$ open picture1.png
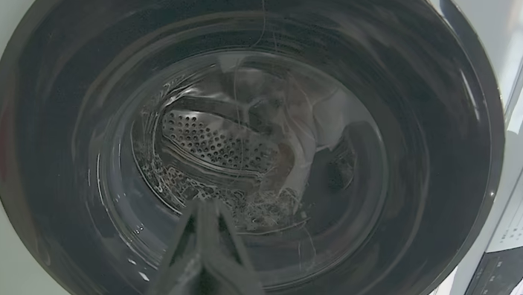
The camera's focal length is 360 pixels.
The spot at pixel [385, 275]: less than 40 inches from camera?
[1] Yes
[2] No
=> 1
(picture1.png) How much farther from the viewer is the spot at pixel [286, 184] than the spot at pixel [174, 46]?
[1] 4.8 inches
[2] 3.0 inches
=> 1
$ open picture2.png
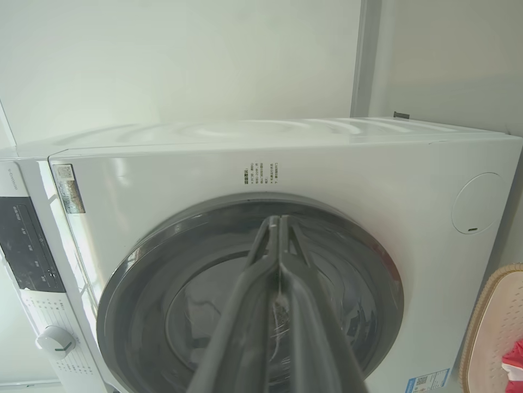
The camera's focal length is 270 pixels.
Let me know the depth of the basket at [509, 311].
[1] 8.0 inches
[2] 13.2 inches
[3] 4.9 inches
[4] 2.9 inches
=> 2
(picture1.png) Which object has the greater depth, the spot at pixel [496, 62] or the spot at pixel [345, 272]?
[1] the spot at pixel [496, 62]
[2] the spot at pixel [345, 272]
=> 2
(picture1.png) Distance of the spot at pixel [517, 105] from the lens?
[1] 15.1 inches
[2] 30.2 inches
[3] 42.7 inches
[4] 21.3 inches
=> 1
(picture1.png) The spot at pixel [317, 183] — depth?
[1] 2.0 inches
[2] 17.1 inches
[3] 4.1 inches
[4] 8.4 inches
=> 2
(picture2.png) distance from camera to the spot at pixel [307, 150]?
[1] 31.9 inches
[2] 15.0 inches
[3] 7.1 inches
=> 2
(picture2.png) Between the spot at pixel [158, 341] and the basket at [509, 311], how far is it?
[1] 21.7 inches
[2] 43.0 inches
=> 1
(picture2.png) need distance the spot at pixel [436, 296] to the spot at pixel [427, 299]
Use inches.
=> 0.8 inches
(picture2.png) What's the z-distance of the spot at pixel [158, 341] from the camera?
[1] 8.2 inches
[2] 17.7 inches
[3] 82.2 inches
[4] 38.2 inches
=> 2
